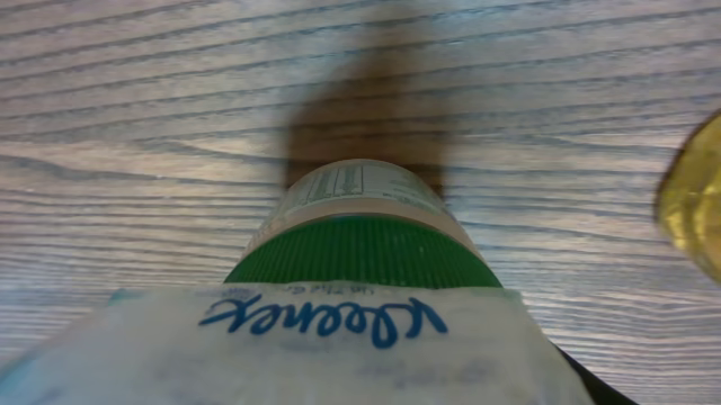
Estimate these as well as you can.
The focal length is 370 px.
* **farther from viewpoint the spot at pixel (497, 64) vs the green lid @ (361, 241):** the spot at pixel (497, 64)
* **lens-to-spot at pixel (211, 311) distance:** 6 cm
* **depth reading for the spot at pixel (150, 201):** 15 cm
